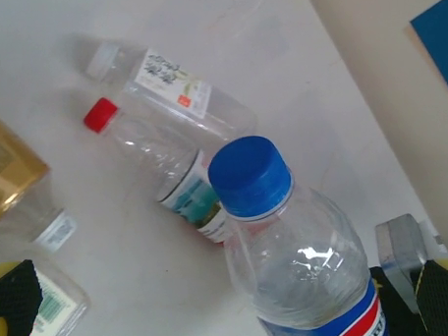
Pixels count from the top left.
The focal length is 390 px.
<question>Checking alignment with the pepsi bottle at pixel <317, 295>: does the arm go left or right?</question>
<answer>right</answer>
<question>Give the depth of the pepsi bottle at pixel <317, 295> relative to the camera.</question>
<answer>0.178m</answer>
